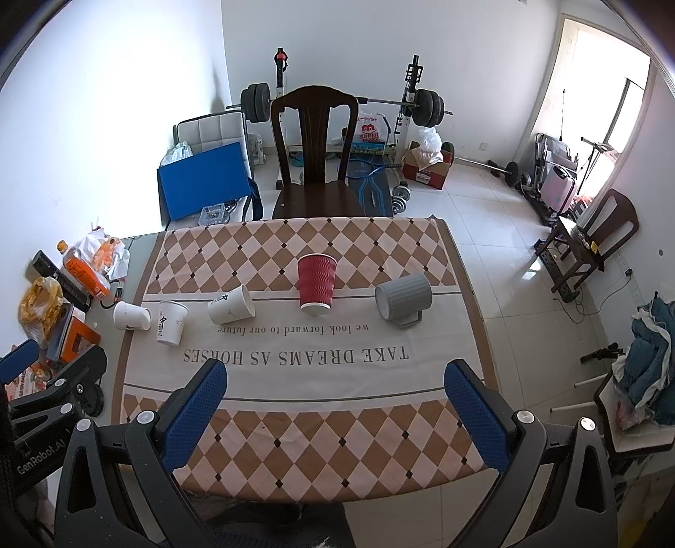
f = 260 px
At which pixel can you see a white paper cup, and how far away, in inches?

(231, 310), 19.6 inches

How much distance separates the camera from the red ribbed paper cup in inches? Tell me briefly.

I'd estimate 20.6 inches.

